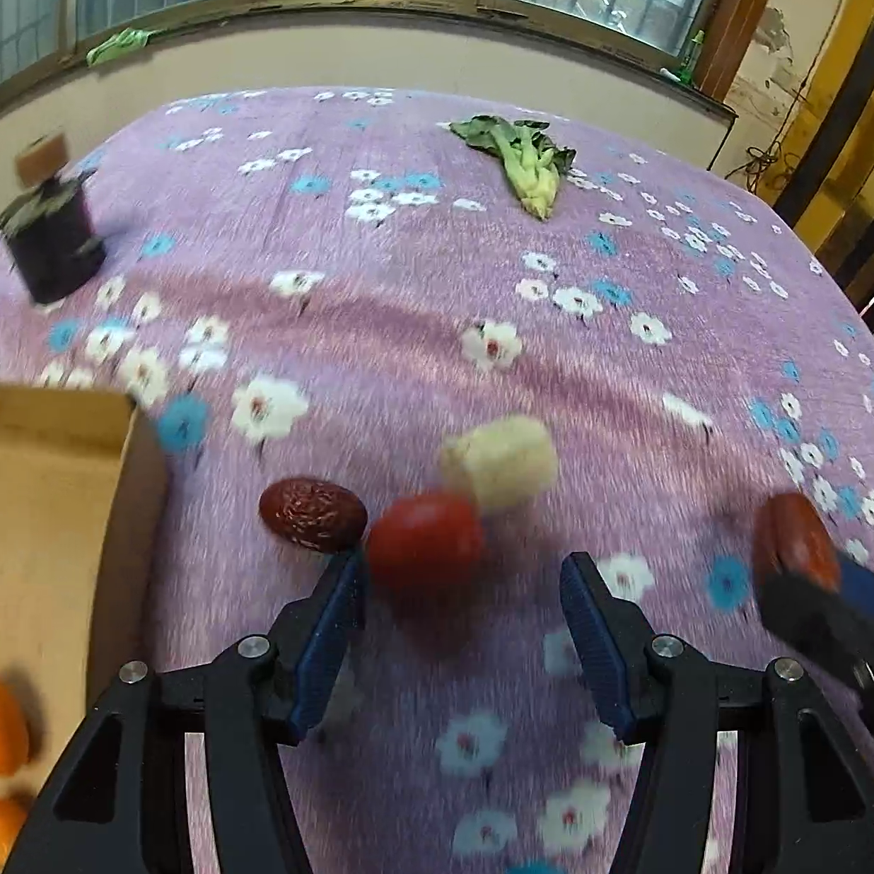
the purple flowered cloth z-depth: 15.8 cm.
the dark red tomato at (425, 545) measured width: 3.2 cm.
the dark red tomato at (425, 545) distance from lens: 11.0 cm.
